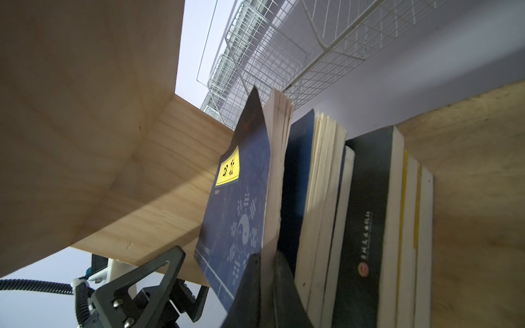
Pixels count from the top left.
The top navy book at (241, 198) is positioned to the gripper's left.
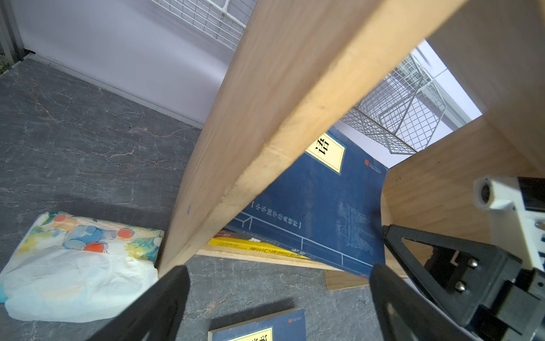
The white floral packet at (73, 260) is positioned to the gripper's left.
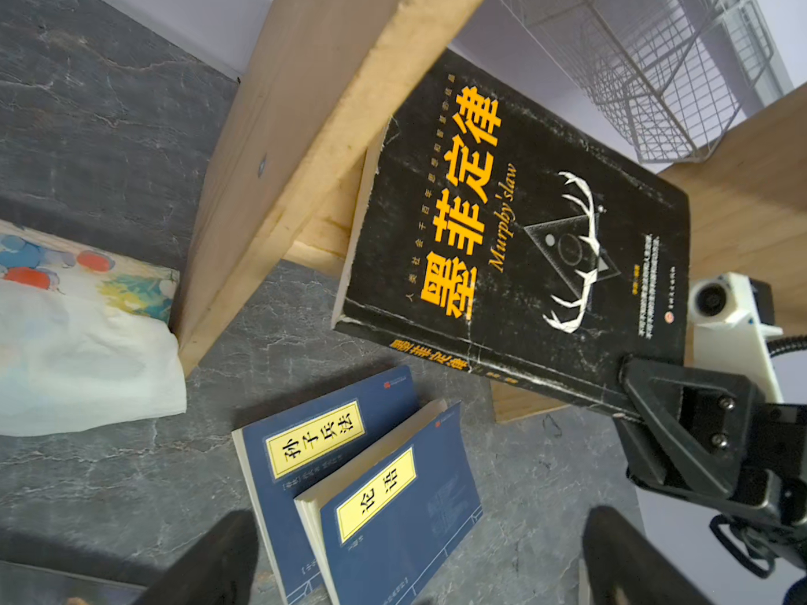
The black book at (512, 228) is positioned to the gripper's right.
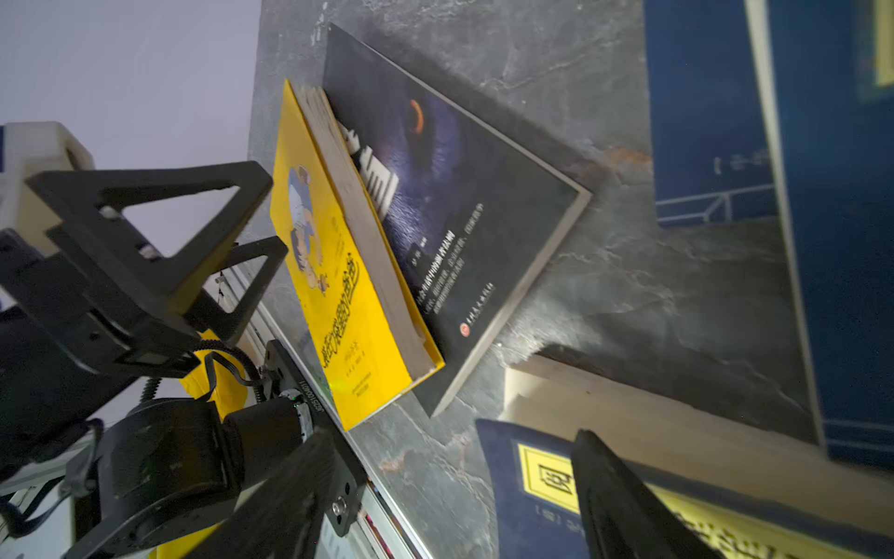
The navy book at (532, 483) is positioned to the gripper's right.
